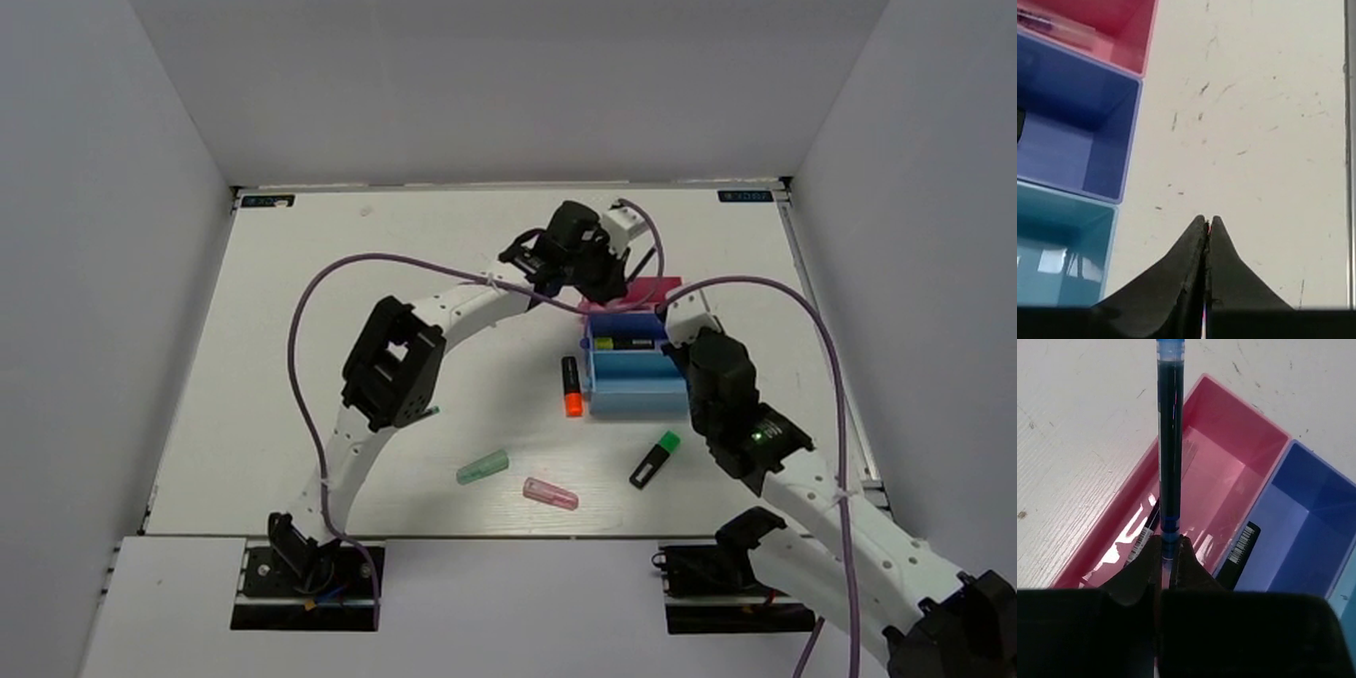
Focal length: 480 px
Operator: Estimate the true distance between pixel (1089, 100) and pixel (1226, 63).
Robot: 154mm
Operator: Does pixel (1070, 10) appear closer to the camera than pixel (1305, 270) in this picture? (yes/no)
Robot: yes
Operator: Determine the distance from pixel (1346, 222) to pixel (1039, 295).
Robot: 279mm
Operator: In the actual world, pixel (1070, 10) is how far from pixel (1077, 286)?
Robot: 185mm
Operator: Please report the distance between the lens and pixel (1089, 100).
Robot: 292mm
